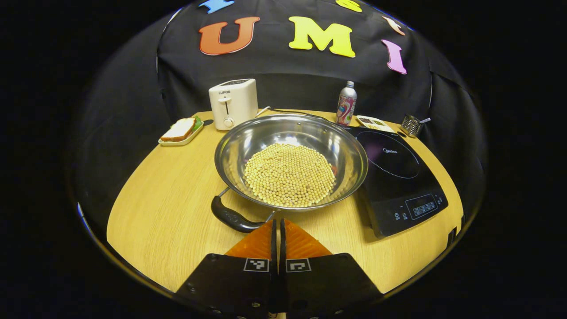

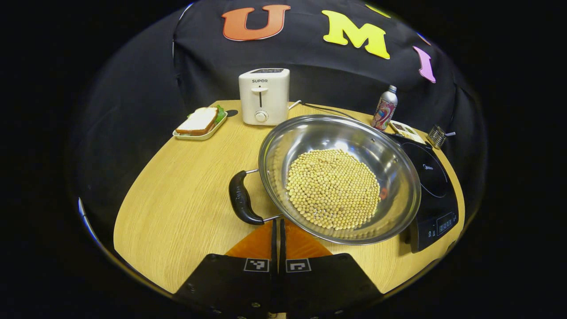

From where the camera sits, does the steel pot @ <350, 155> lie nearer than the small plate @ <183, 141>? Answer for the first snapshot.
yes

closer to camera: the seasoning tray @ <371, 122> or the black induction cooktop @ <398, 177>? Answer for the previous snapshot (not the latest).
the black induction cooktop

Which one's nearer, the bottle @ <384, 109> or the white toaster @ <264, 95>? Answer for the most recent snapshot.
the white toaster

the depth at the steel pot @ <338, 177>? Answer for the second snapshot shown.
22.6 cm

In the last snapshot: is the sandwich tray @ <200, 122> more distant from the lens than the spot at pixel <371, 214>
yes

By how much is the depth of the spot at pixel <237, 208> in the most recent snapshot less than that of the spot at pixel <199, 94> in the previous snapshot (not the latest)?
40.1 cm

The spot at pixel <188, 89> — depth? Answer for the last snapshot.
47.5 cm

